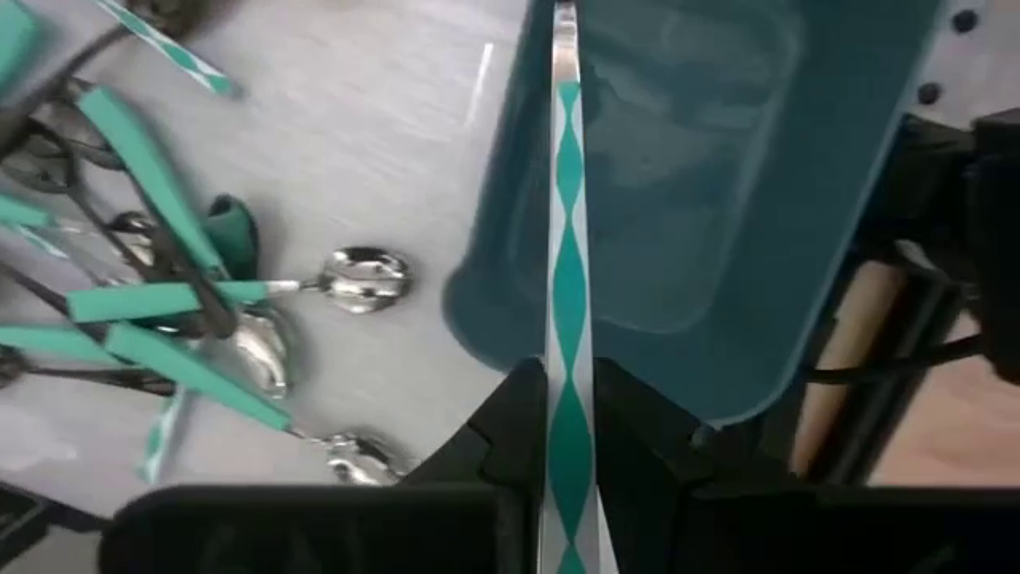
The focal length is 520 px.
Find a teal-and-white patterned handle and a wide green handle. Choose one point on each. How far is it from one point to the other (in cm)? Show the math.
Teal-and-white patterned handle: at (188, 62), depth: about 27.3 cm
Wide green handle: at (136, 343), depth: about 29.3 cm
Difference in the image plane: about 15.8 cm
Depth difference = 29.3 - 27.3 = 2.0 cm
Distance = sqrt(difference in the image plane^2 + depth difference^2) = sqrt(15.8^2 + 2.0^2) = 15.9 cm
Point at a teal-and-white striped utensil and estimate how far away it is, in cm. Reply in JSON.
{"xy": [568, 520], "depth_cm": 8.0}
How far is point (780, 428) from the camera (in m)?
0.274
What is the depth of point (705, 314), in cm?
27.5
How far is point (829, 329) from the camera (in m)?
0.274
